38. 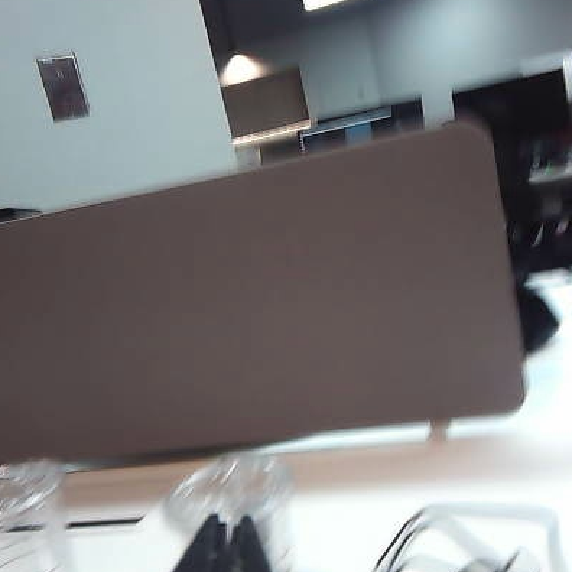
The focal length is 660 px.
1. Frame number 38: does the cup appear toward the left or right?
left
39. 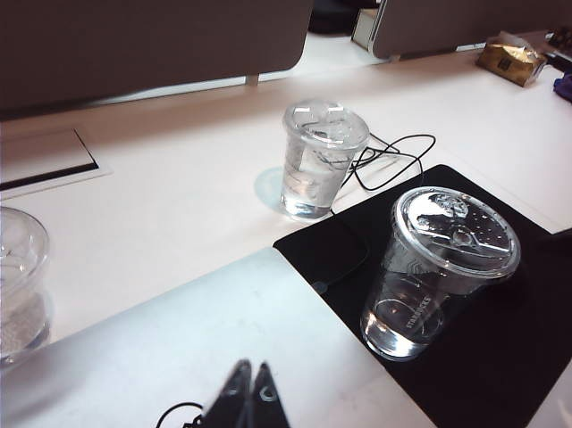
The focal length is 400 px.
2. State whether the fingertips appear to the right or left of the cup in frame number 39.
left
